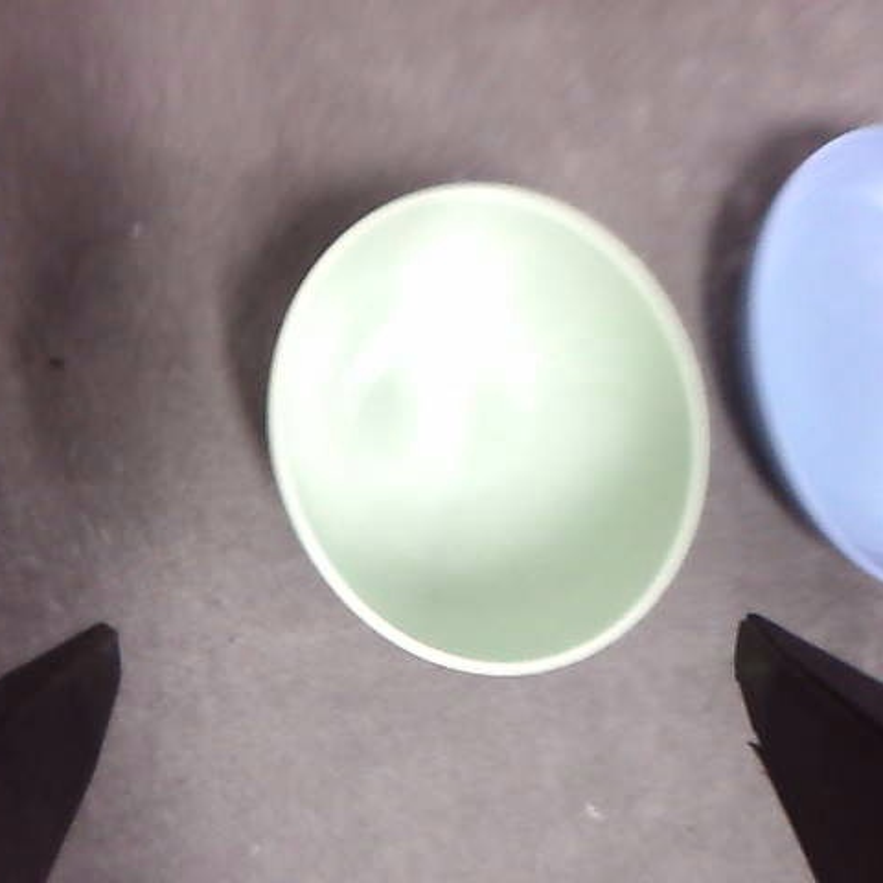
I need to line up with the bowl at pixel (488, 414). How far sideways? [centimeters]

1.8 centimeters to the right

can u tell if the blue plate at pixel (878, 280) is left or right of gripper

right

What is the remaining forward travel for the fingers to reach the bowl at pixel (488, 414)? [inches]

roughly 6.5 inches

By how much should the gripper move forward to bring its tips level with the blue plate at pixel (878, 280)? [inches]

roughly 10.4 inches

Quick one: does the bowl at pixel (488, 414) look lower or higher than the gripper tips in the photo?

higher

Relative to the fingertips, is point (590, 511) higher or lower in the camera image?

higher

